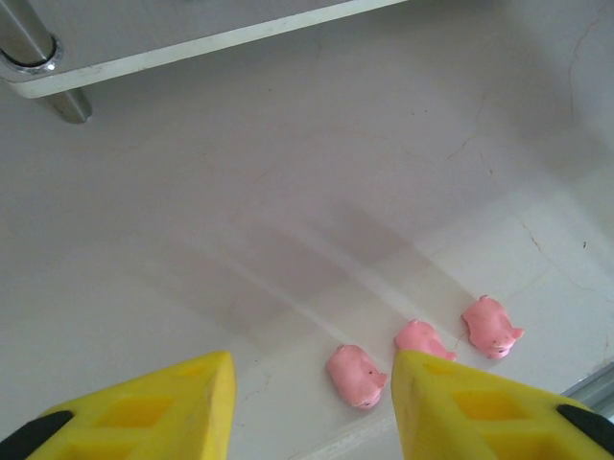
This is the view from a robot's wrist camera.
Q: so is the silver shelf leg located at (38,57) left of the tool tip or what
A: yes
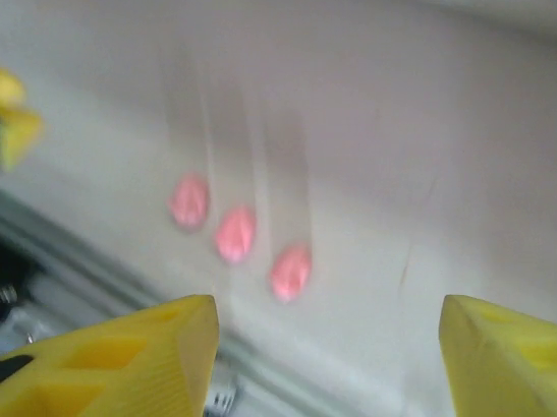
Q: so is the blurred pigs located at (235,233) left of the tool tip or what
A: yes
